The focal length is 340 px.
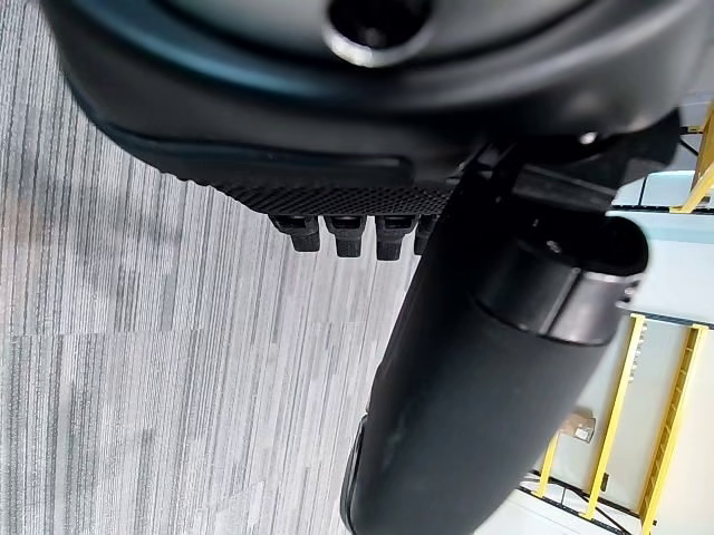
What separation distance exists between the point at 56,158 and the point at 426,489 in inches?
25.36

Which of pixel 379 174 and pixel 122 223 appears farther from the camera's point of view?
pixel 122 223

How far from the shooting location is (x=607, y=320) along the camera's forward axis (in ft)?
0.172

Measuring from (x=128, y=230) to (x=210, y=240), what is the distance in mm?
145

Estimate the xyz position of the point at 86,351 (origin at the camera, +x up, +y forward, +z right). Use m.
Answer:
(-0.108, 0.539, -0.465)

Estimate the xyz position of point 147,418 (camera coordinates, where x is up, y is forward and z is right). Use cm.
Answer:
(-25.8, 64.7, -43.7)

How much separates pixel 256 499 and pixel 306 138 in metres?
1.157

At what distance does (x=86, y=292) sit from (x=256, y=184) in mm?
627

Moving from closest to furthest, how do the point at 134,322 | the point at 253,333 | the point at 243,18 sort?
the point at 243,18 → the point at 134,322 → the point at 253,333

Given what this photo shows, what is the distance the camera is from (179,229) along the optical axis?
2.051 ft

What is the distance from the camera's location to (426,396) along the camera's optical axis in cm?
6.1

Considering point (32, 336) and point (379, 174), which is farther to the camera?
point (32, 336)

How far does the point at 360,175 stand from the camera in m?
0.061

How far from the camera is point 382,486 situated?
0.073 metres

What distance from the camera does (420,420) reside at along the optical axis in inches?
2.49

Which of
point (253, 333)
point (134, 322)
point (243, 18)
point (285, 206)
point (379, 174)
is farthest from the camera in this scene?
point (253, 333)

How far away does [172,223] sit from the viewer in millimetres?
613

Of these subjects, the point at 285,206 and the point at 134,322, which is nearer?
the point at 285,206

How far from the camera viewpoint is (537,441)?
62mm

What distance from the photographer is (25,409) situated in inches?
19.08

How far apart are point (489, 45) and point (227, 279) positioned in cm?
77.2

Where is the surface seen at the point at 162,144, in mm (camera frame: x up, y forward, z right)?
(23, 56, -35)
